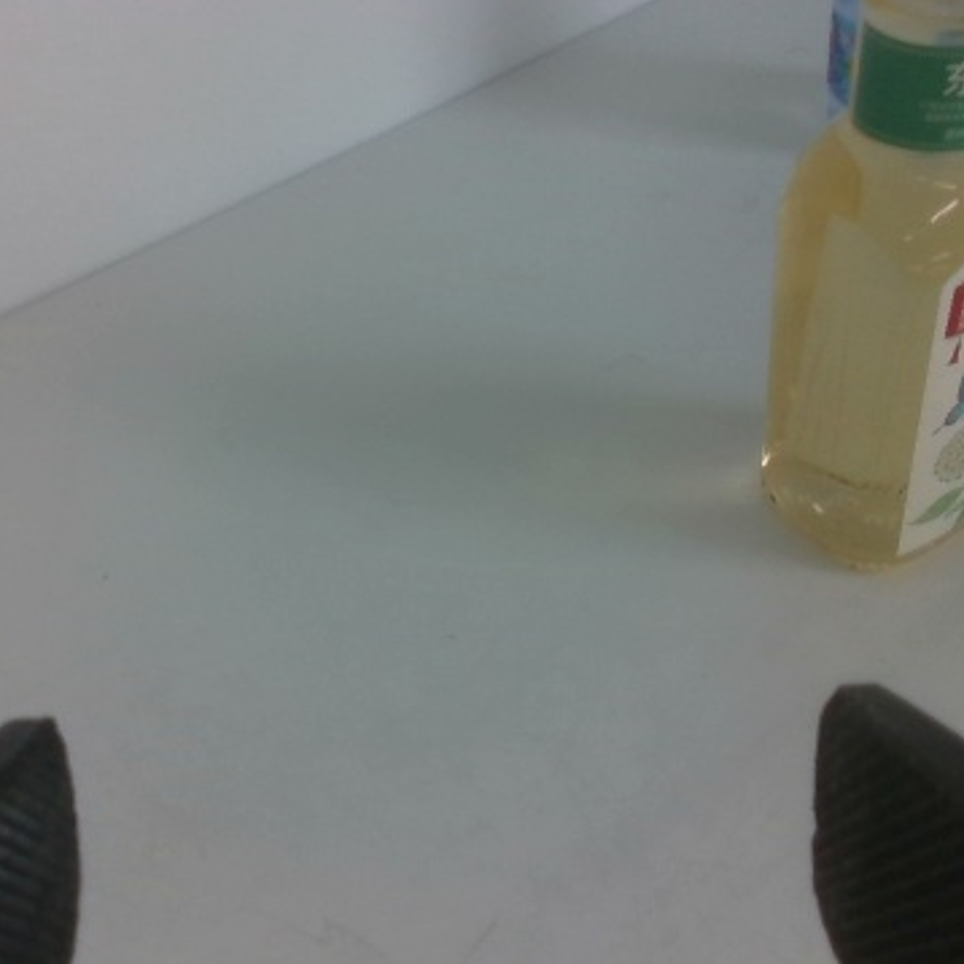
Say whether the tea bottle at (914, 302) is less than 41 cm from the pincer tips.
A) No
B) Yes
B
